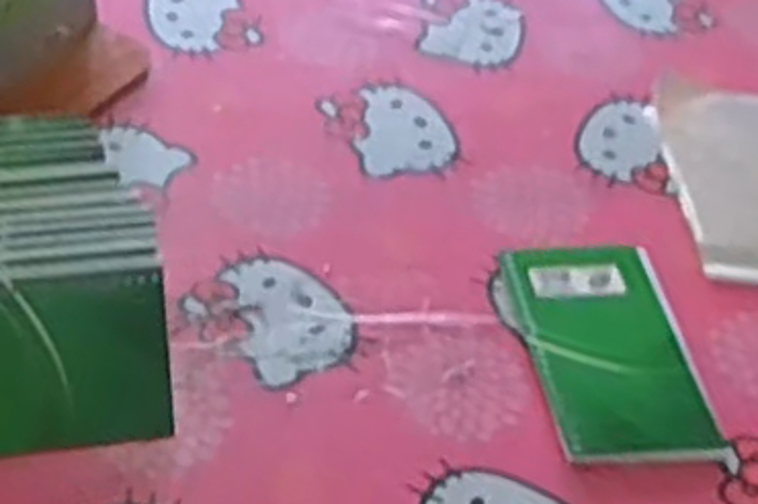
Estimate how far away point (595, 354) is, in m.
0.60
